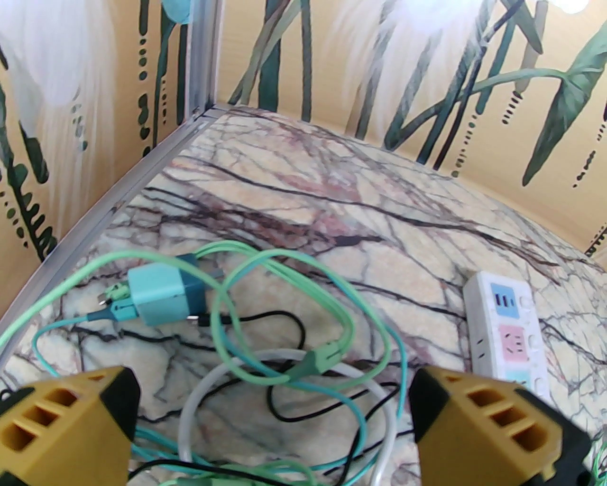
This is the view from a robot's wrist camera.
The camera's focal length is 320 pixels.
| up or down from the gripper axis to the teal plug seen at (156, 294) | Down |
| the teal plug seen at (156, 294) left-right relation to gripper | Left |
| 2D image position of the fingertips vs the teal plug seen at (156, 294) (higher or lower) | Lower |
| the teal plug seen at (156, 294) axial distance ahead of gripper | 77 millimeters |
